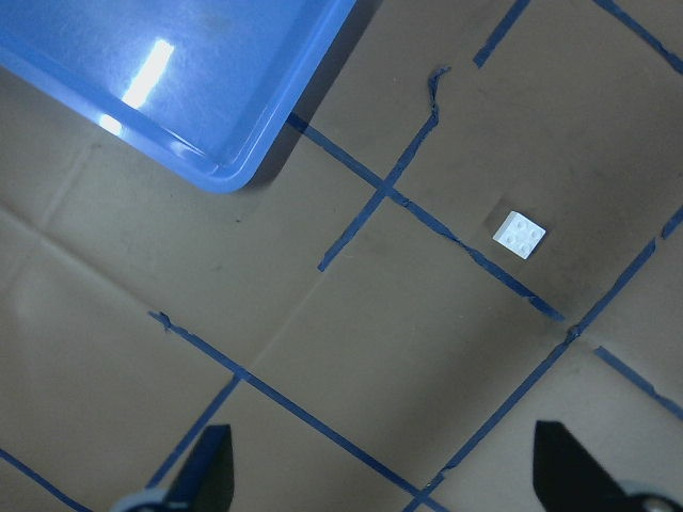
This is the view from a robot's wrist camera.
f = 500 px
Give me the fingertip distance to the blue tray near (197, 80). 39.2 centimeters
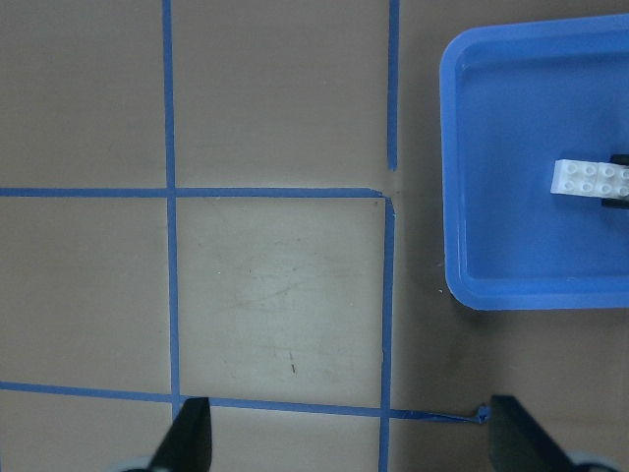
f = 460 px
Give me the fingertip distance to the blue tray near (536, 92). 40.2 centimeters
